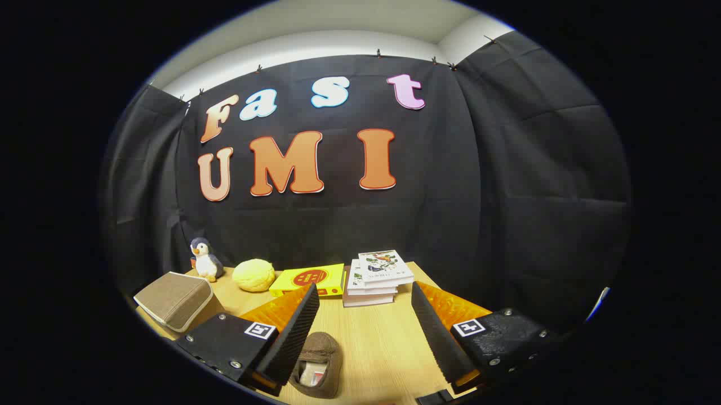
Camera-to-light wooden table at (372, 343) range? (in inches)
12.5
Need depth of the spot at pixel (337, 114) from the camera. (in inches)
29.5
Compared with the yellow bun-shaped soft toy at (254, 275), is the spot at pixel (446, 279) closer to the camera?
no
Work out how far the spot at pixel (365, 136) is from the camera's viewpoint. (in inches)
30.6
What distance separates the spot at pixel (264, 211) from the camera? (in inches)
31.1
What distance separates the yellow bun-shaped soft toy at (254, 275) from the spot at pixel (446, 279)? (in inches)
36.9
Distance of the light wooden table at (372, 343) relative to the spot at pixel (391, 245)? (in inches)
22.7
